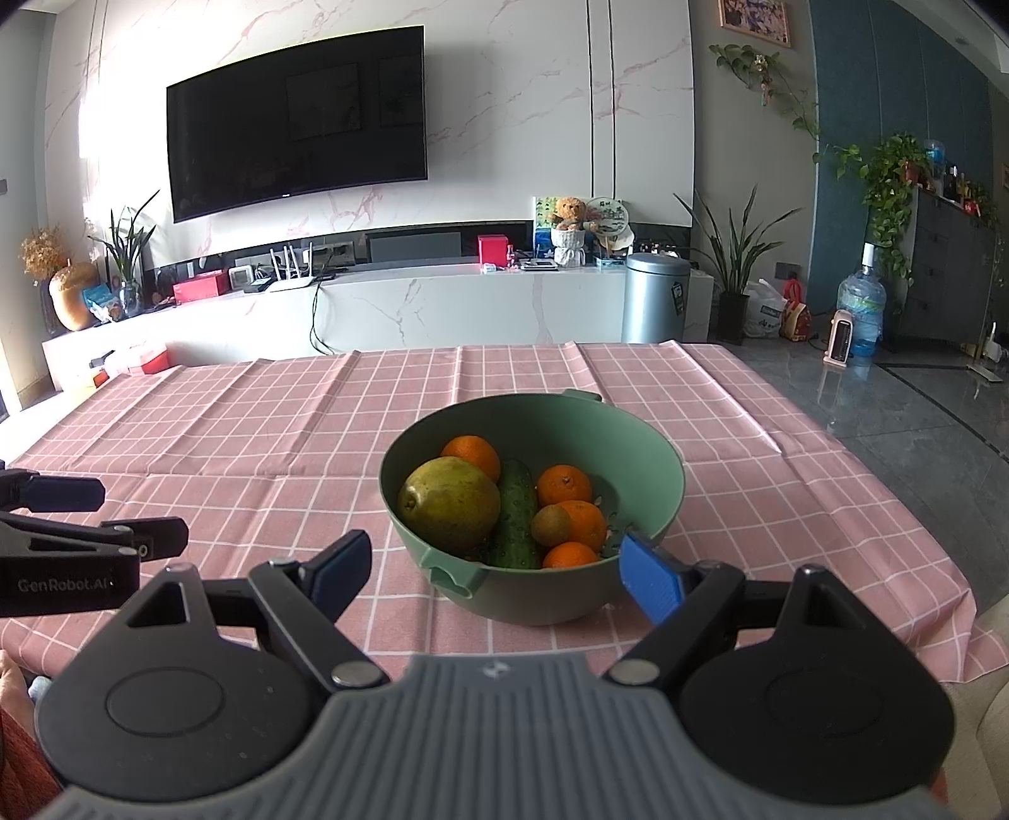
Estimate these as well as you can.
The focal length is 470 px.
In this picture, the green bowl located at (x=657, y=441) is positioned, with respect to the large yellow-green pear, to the right.
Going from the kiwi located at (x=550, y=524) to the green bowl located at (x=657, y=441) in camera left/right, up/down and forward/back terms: 7.8 cm right, 5.0 cm up and 2.7 cm forward.
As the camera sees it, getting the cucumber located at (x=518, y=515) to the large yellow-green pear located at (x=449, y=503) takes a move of 4.1 cm left, 1.5 cm up and 4.2 cm back.
